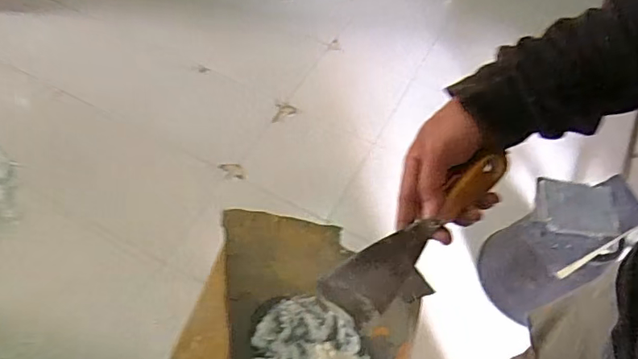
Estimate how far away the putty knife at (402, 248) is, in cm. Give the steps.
Edges: (326, 298), (507, 160)
True size parallel to the image plane ~ 20.0 cm
Apparent size = sqrt((507 - 326)**2 + (298 - 160)**2) = 228 px
Focal length ~ 500 px
Depth = focal length * true size / apparent size = 500 * 20.0 / 228 = 43.9 cm
